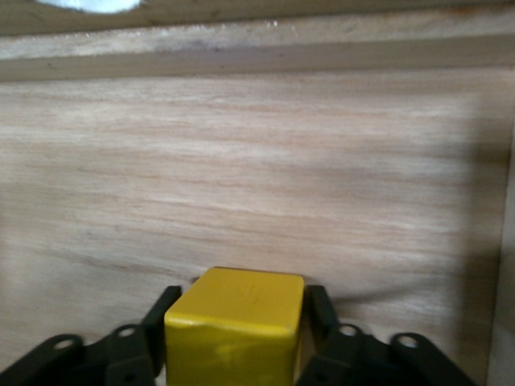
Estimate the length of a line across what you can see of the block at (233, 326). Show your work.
Real span ≈ 5.0 cm
Endpoints: (164, 326), (300, 326)
Apparent span = 300 - 164 = 136 px
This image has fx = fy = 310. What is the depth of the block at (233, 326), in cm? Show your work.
Distance = focal length · real span / apparent span = 310 · 5.0 / 136 = 11.4 cm
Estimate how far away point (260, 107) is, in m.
0.15
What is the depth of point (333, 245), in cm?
15.2
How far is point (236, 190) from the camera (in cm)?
15.6
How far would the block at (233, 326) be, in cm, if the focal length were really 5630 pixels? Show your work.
Distance = focal length · real span / apparent span = 5630 · 5.0 / 136 = 207.0 cm
